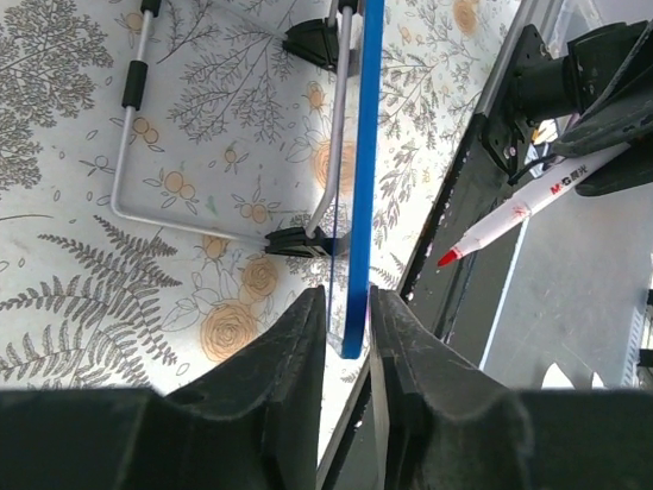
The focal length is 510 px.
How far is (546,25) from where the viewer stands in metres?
0.638

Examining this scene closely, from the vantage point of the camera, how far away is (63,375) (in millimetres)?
265

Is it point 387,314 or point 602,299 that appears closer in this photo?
point 387,314

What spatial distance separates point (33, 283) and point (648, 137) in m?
0.274

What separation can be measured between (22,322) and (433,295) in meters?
0.315

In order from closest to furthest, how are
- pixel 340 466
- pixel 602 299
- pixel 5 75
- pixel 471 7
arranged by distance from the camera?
pixel 5 75 → pixel 340 466 → pixel 471 7 → pixel 602 299

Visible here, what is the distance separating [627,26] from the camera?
453mm

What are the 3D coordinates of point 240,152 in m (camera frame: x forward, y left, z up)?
(0.339, 0.056, 0.061)

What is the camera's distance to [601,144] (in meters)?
0.161

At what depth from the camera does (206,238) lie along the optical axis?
0.319 metres

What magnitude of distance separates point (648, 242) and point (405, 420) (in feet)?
3.088

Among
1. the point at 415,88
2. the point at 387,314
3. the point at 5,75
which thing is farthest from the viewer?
the point at 415,88

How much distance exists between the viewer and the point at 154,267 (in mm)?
297

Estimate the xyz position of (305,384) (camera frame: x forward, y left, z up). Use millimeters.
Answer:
(102, 4, -28)

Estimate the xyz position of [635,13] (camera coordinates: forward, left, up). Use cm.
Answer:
(74.3, -47.4, 35.4)

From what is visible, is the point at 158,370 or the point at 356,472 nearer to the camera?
the point at 158,370

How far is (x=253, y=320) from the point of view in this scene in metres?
0.337

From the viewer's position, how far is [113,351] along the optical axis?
11.04 inches

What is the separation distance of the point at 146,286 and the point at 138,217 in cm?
3.9

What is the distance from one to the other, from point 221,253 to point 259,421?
0.894 feet

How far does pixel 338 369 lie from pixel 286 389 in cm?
31.0

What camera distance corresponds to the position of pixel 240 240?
13.14 inches
